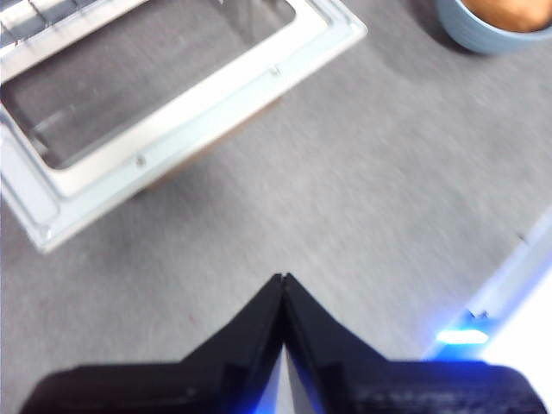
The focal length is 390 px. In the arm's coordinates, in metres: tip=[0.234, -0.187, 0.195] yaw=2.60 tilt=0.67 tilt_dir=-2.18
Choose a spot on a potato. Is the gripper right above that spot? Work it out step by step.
Potato: at (509, 15)
Spot straight below the gripper: (271, 319)
Error right in the image ~ 0.206 m
Error up in the image ~ 0.252 m
Image right, in the arm's axes = (cos(yaw), sin(yaw)) = (cos(2.60), sin(2.60)) = (-0.857, 0.516)
Image up, in the arm's axes = (-sin(yaw), cos(yaw)) = (-0.516, -0.857)
Move = error right * image right + error up * image up = 0.206 * (-0.857, 0.516) + 0.252 * (-0.516, -0.857) = (-0.307, -0.110) m
Goal = tip + move = (0.234, -0.187) + (-0.307, -0.110) = (-0.073, -0.297) m
Length of the move = sqrt((-0.307)**2 + (-0.110)**2) = 0.326 m
Lined up (within 0.02 m)? 0.326 >= 0.02, so no
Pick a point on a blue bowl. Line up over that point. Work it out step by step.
Blue bowl: at (476, 34)
Spot straight below the gripper: (271, 319)
Error right in the image ~ 0.172 m
Error up in the image ~ 0.230 m
Image right, in the arm's axes = (cos(yaw), sin(yaw)) = (cos(2.60), sin(2.60)) = (-0.857, 0.516)
Image up, in the arm's axes = (-sin(yaw), cos(yaw)) = (-0.516, -0.857)
Move = error right * image right + error up * image up = 0.172 * (-0.857, 0.516) + 0.230 * (-0.516, -0.857) = (-0.266, -0.108) m
Goal = tip + move = (0.234, -0.187) + (-0.266, -0.108) = (-0.032, -0.295) m
Length of the move = sqrt((-0.266)**2 + (-0.108)**2) = 0.287 m
Lined up to begin with (within 0.02 m)? 0.287 >= 0.02, so no
